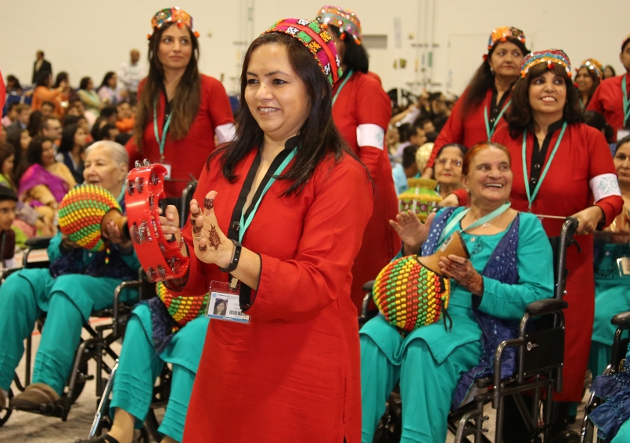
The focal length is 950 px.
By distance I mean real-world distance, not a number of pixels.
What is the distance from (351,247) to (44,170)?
6.28m

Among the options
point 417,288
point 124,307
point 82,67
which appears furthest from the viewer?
point 82,67

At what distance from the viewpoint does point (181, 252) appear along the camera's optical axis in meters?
1.76

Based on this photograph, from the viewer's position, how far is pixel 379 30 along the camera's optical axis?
14.3 metres

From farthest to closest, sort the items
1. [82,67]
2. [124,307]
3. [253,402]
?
1. [82,67]
2. [124,307]
3. [253,402]

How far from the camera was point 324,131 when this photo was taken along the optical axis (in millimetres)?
1818

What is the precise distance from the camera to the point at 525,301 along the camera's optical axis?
3.17 metres

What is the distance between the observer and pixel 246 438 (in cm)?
175

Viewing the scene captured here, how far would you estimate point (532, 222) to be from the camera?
327cm

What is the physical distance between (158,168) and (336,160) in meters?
0.33

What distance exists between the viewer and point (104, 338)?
378 cm

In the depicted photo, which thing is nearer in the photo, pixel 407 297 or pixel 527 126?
pixel 407 297

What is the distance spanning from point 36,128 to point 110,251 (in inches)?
209

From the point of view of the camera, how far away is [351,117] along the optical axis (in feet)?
13.3

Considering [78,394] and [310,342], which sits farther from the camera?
[78,394]

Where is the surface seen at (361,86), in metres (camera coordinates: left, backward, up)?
(-0.19, -4.03, 0.57)

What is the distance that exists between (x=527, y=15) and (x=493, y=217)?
10.6 metres

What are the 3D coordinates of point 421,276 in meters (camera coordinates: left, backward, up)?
(-0.35, -3.16, -0.18)

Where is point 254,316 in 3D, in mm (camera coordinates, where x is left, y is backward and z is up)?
(109, -1710, -172)

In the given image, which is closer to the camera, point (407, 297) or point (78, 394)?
point (407, 297)

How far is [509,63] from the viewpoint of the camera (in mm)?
4336

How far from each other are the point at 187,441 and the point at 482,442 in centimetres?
160

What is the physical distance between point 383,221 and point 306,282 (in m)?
2.54
